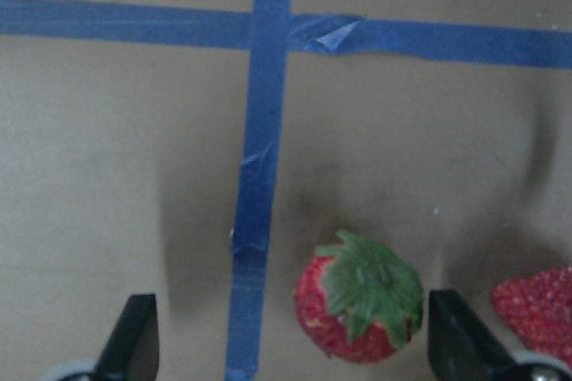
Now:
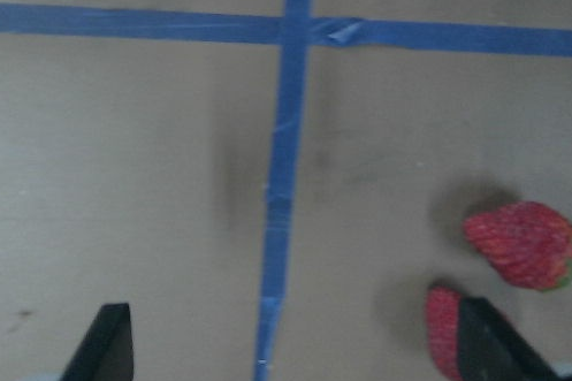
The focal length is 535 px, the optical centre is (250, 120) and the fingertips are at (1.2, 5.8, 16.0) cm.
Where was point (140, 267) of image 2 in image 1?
[73, 327]
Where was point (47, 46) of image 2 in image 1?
out of view
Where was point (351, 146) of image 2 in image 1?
[345, 185]
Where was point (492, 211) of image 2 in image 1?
[531, 277]
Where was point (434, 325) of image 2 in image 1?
out of view
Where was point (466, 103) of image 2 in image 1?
[501, 133]
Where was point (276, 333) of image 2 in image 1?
out of view
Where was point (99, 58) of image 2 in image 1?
[10, 63]
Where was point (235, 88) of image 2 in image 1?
[189, 105]
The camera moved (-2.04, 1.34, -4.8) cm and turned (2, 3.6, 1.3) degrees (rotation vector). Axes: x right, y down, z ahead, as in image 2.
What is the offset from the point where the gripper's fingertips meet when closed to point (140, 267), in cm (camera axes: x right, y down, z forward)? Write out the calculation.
Match in image 1: (73, 327)
Lens distortion: small
With the camera's turn undone = (73, 327) rotated by (-2, -3.6, -1.3) degrees = (37, 358)
Shift in x = 37 - 140 = -103 px
Pixels from centre = 37 - 250 = -213 px
Depth = (focal length · move right - pixels from centre · move ahead) / shift = (535 · (-2.04) - (-213) · (-4.8)) / (-103) = (-1091.4 - 1022.4) / (-103) = -2113.8 / (-103) = 20.5 cm
Right of the camera = (x - centre x) · depth / focal length = (140 - 250) · 20.5 / 535 = -4.2 cm
Down from the camera = (y - centre y) · depth / focal length = (267 - 120) · 20.5 / 535 = 5.6 cm
From the fingertips = (right, down, depth) - fingertips = (-4.2, 5.6, 20.5) - (1.2, 5.8, 16.0) = (-5.4, -0.2, 4.5) cm
Between the fingers? no
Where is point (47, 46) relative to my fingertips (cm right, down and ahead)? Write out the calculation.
Match in image 1: out of view, so can't triangulate
Depth ≈ 18.8 cm
Right of the camera = (x - centre x) · depth / focal length = (47 - 250) · 18.8 / 535 = -7.1 cm
Down from the camera = (y - centre y) · depth / focal length = (46 - 120) · 18.8 / 535 = -2.6 cm
From the fingertips = (right, down, depth) - fingertips = (-7.1, -2.6, 18.8) - (1.2, 5.8, 16.0) = (-8.3, -8.4, 2.8) cm
Between the fingers? no
